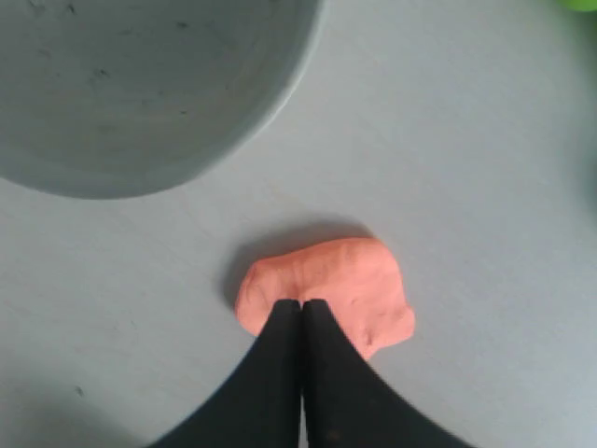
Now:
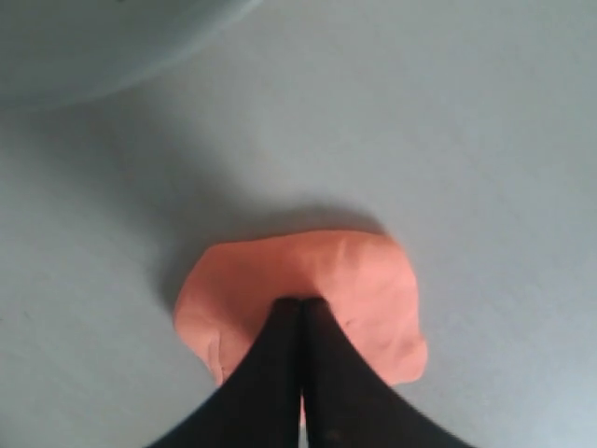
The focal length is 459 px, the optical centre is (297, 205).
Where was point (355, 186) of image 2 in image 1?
[346, 205]
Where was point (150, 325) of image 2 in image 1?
[219, 320]
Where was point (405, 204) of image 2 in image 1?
[381, 213]
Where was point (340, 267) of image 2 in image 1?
[342, 260]
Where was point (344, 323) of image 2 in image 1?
[350, 302]
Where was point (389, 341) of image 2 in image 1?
[386, 310]
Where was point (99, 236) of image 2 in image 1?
[179, 262]
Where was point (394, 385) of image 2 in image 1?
[396, 345]
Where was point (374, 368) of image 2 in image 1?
[378, 331]
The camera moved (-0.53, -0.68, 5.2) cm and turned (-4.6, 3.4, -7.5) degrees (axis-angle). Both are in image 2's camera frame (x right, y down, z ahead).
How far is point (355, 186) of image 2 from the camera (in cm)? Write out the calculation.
In image 1: (346, 205)
Lens distortion: small
Without the rotation = (346, 205) rotated by (4.6, -3.4, 7.5) degrees = (321, 173)
Disparity in x = 321 - 355 = -34 px
Pixels from centre = 321 - 297 = 24 px
Depth = (focal length * move right - pixels from centre * move ahead) / disparity = (459 * (-0.53) - 24 * 5.2) / (-34) = (-243.27 - 124.8) / (-34) = -368.07 / (-34) = 10.8 cm
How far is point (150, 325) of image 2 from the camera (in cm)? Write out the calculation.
In image 1: (219, 320)
Lens distortion: small
Without the rotation = (219, 320) rotated by (4.6, -3.4, 7.5) degrees = (180, 270)
Disparity in y = 270 - 325 = -55 px
Pixels from centre = 270 - 205 = 65 px
Depth = (focal length * move down - pixels from centre * move ahead) / disparity = (459 * (-0.68) - 65 * 5.2) / (-55) = (-312.12 - 338) / (-55) = -650.12 / (-55) = 11.8 cm
